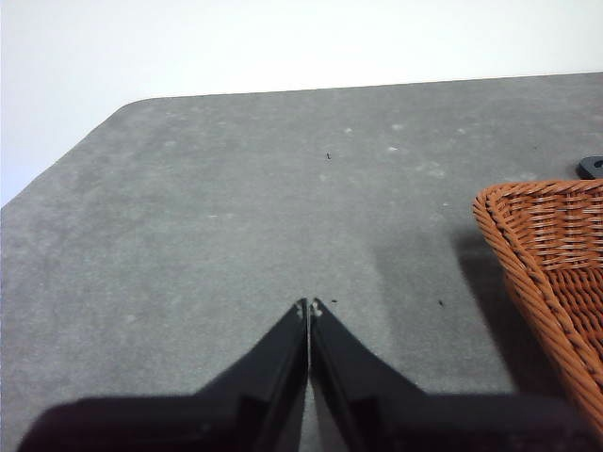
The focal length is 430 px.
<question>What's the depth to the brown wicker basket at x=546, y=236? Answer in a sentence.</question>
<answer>Its depth is about 11.6 inches.</answer>
